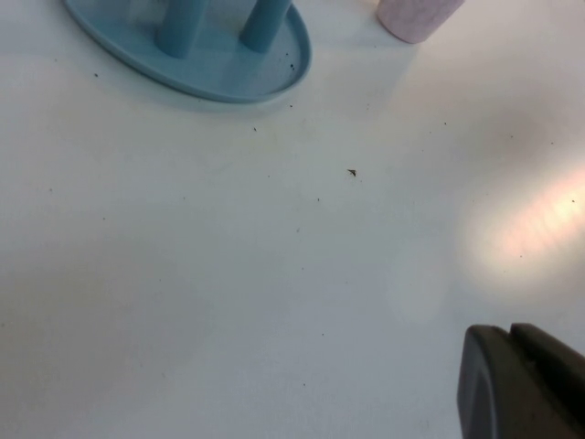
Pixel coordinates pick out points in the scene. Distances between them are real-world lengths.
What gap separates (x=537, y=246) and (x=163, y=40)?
12.23 inches

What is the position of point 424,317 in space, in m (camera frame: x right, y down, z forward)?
(0.081, 0.054, 0.330)

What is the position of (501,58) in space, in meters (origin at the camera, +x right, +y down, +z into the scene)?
(0.231, -0.184, 0.608)

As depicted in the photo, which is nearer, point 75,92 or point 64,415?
point 64,415

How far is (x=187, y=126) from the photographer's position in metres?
0.33

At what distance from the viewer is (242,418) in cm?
24.4

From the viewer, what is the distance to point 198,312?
0.26m

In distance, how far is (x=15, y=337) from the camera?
22.1 centimetres

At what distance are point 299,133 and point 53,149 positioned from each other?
0.16m

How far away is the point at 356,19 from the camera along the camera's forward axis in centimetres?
50.8

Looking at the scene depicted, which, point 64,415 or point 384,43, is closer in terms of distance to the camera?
point 64,415

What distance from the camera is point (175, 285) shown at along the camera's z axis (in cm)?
26.7

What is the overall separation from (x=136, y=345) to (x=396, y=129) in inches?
10.85

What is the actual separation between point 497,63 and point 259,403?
0.49 metres

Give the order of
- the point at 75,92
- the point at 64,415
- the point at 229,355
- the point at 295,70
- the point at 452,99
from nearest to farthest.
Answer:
the point at 64,415 < the point at 229,355 < the point at 75,92 < the point at 295,70 < the point at 452,99

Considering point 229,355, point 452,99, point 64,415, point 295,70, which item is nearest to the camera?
point 64,415

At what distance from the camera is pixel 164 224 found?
0.28m

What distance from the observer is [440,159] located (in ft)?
1.43

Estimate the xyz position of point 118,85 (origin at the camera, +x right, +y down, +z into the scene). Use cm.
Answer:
(-10.0, -8.3, 32.6)

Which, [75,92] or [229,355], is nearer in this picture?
[229,355]

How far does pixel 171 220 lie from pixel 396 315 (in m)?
0.14

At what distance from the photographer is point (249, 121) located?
0.36 metres

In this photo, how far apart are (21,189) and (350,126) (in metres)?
0.23
